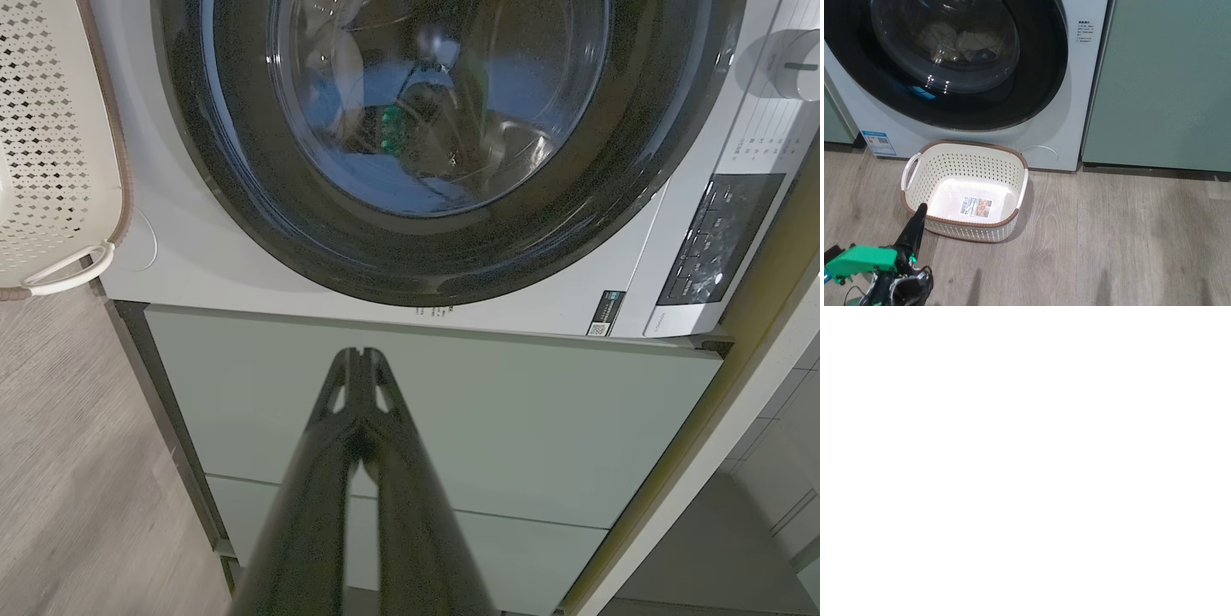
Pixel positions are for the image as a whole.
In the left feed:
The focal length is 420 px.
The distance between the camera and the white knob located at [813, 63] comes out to 32.2 cm.
